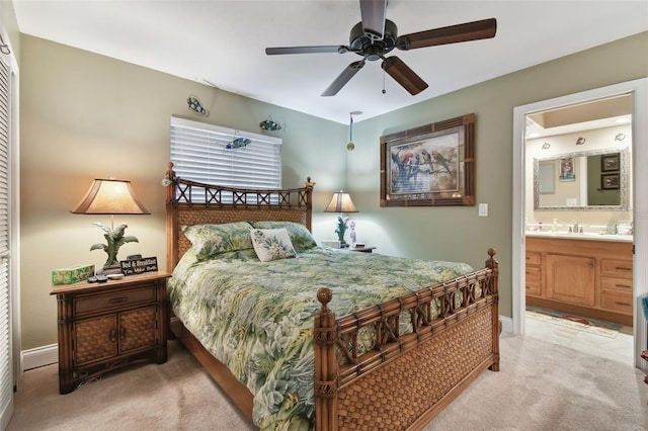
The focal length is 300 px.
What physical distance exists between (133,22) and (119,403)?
271 cm

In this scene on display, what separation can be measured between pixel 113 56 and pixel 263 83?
4.54 ft

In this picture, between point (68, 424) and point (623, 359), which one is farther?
point (623, 359)

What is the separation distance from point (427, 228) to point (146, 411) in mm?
3295

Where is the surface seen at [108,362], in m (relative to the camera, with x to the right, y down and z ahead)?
(-1.59, 1.09, 2.20)

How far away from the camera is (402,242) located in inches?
161

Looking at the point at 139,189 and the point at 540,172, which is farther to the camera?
the point at 540,172

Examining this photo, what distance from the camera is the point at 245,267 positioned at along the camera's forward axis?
93.0 inches

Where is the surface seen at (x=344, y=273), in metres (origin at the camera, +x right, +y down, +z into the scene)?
(0.15, 0.42, 2.13)

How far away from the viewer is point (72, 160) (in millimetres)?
2586

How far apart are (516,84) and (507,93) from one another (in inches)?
4.2

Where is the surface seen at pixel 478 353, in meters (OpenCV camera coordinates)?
(1.12, 1.00, 2.15)

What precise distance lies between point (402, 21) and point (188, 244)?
271 centimetres

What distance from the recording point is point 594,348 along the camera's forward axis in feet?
8.96

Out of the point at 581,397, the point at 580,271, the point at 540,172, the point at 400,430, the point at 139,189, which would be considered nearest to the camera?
the point at 400,430

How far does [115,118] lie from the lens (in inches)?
110

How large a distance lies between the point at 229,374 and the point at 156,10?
8.35 feet

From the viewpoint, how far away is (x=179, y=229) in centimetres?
295

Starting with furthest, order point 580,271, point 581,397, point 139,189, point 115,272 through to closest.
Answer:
point 580,271 → point 139,189 → point 115,272 → point 581,397

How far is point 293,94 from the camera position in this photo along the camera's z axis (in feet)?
11.7

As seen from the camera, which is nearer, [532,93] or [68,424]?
[68,424]

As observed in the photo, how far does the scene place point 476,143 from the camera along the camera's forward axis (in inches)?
132

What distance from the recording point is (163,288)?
2.45 meters
